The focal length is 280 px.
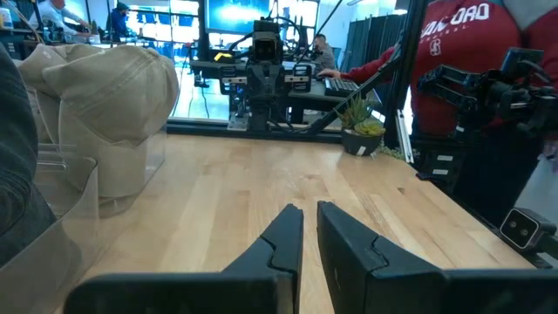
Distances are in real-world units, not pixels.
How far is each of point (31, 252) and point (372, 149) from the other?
0.635 meters

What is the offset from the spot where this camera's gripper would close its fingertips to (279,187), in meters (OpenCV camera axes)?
(-0.013, 0.030, 0.390)

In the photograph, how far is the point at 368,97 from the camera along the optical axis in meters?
0.745

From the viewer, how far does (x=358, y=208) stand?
17.88 inches

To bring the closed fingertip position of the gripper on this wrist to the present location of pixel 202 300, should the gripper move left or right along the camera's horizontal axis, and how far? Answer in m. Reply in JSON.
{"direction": "left", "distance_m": 0.020}

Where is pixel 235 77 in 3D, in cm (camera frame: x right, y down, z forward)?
(-9.1, -16.5, 56.2)

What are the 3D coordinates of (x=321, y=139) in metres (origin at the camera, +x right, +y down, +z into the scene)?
(0.108, -0.055, 0.763)

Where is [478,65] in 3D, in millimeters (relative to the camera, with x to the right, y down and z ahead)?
(516, -248, 733)

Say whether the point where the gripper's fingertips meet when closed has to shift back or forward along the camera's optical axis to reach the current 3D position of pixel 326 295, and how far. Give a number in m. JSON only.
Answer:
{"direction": "forward", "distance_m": 0.180}

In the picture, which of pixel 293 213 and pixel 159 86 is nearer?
pixel 293 213

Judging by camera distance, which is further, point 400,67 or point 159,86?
point 400,67

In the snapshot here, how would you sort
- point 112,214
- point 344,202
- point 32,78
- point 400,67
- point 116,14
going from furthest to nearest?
point 116,14, point 400,67, point 344,202, point 112,214, point 32,78

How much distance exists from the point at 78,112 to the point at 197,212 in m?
0.192

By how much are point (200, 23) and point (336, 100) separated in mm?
585

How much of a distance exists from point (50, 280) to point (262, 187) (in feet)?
1.010

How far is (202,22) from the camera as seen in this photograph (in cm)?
105.5

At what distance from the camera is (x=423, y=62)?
2.678ft

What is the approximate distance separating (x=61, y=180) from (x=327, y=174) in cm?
43.5

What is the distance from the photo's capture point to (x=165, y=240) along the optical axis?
0.344m

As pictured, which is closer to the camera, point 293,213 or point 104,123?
point 293,213

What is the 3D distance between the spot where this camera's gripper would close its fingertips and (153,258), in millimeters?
272

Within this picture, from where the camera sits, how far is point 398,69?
70.9 centimetres

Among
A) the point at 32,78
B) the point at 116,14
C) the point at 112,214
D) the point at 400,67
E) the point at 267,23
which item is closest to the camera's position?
the point at 32,78

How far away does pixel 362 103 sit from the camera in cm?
70.4

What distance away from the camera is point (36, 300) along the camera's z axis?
243 millimetres

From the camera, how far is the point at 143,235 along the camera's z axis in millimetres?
349

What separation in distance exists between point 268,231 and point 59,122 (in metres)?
0.366
